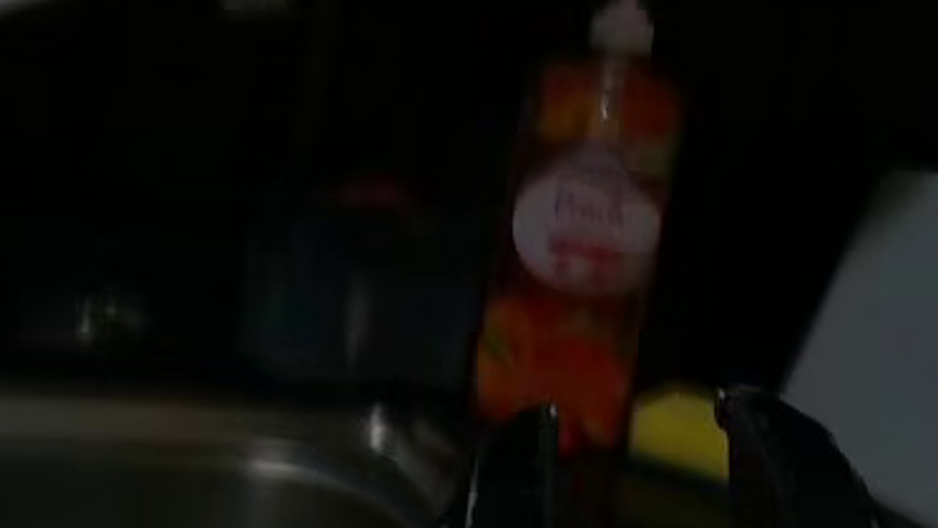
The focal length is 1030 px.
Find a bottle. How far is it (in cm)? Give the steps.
Location: (599, 134)
Endpoints: (513, 171), (663, 199)
Size in pixels = sqrt((663 - 513)**2 + (199 - 171)**2) = 153 px
True size ~ 8.5 cm
Depth = focal length * true size / size in pixels = 1030 * 8.5 / 153 = 57.2 cm
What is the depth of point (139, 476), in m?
0.533
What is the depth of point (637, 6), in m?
0.576
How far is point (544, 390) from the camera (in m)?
0.572
